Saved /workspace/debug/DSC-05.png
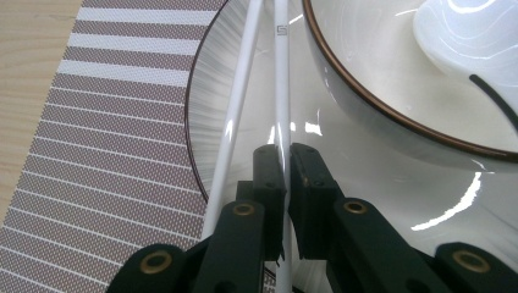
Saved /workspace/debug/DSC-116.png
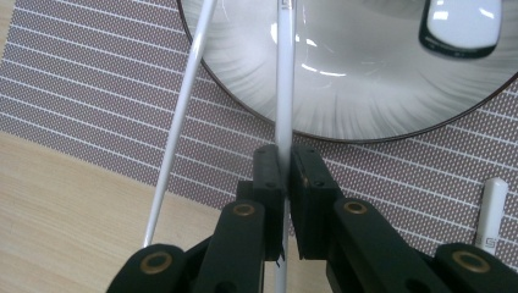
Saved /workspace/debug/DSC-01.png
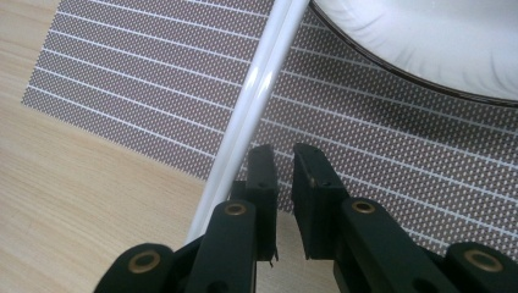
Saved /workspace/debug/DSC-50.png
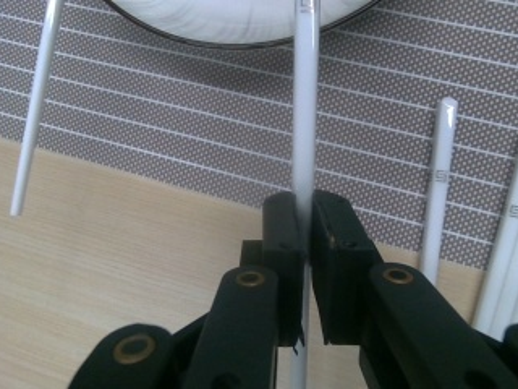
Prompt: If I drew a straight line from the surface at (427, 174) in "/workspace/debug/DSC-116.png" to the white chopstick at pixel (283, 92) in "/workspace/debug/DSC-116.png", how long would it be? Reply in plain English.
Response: A straight line from the surface at (427, 174) in "/workspace/debug/DSC-116.png" to the white chopstick at pixel (283, 92) in "/workspace/debug/DSC-116.png" would be 10.8cm long.

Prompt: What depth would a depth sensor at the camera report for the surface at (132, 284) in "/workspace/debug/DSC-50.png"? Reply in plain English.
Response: Measured from the camera, the surface at (132, 284) in "/workspace/debug/DSC-50.png" is 18.4cm away.

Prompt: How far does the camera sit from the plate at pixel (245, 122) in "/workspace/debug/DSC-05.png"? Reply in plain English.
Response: The range from the camera to the plate at pixel (245, 122) in "/workspace/debug/DSC-05.png" is 14.5cm.

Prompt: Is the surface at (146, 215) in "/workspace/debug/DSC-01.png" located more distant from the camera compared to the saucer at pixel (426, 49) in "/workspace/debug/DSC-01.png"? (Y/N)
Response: Y

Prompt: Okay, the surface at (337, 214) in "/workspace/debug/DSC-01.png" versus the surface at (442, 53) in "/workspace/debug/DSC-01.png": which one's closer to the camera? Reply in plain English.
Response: Between the surface at (337, 214) in "/workspace/debug/DSC-01.png" and the surface at (442, 53) in "/workspace/debug/DSC-01.png", the one that comes first in depth is the surface at (337, 214) in "/workspace/debug/DSC-01.png".

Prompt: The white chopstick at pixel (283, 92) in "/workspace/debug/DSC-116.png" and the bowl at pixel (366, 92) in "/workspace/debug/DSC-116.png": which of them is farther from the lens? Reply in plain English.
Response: From the camera's viewpoint, the farther of the white chopstick at pixel (283, 92) in "/workspace/debug/DSC-116.png" and the bowl at pixel (366, 92) in "/workspace/debug/DSC-116.png" is the bowl.

